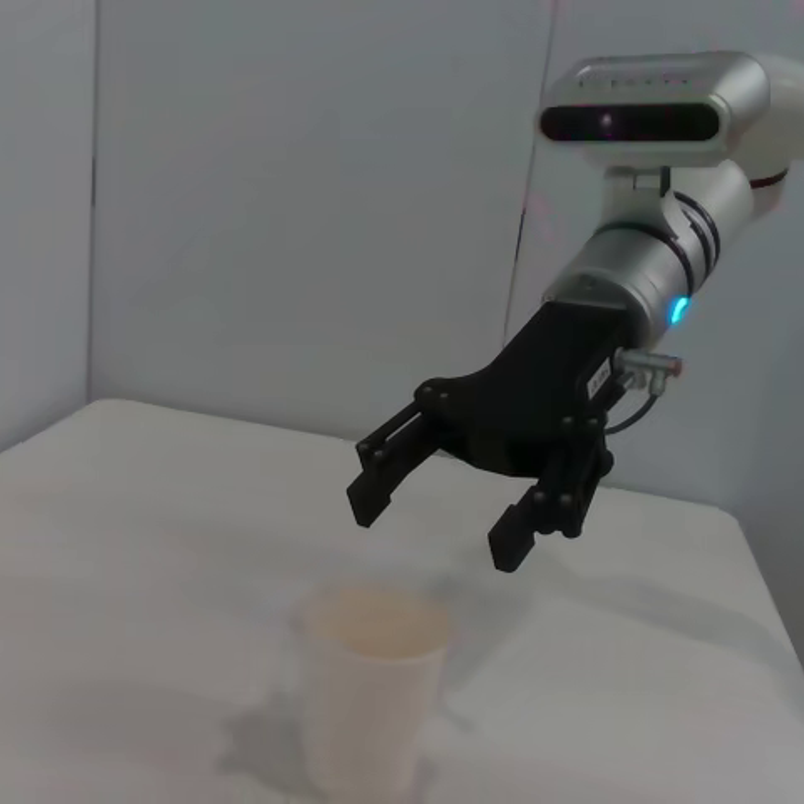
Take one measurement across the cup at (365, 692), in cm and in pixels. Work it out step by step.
Actual span: about 6.0 cm
Endpoints: (302, 692), (436, 692)
Span in pixels = 436 - 302 = 134 px
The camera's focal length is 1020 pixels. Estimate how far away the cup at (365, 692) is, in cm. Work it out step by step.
Depth = focal length * actual span / span in pixels = 1020 * 6.0 / 134 = 45.7 cm
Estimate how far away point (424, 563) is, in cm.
72.2
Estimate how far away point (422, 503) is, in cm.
83.2
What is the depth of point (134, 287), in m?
0.945
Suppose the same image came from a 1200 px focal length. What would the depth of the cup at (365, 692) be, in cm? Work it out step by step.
Depth = focal length * actual span / span in pixels = 1200 * 6.0 / 134 = 53.7 cm
